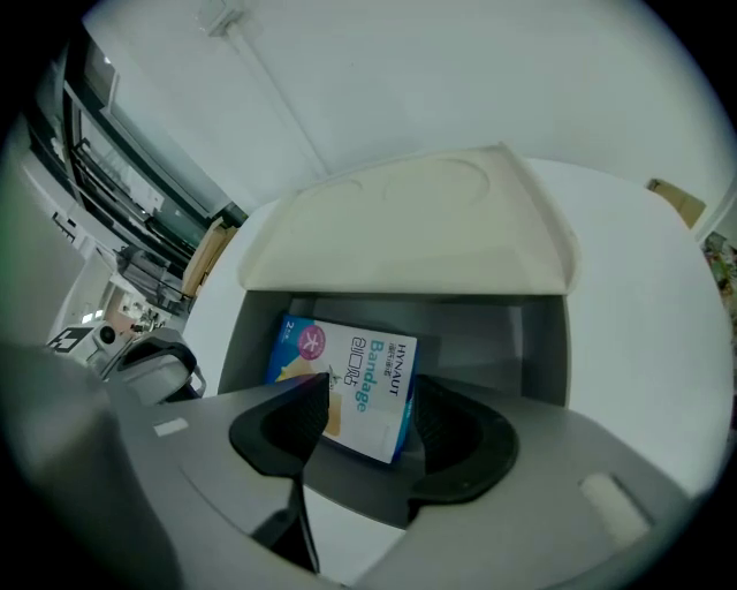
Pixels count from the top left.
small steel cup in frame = No
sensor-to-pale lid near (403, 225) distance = 104 mm
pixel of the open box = (498, 340)
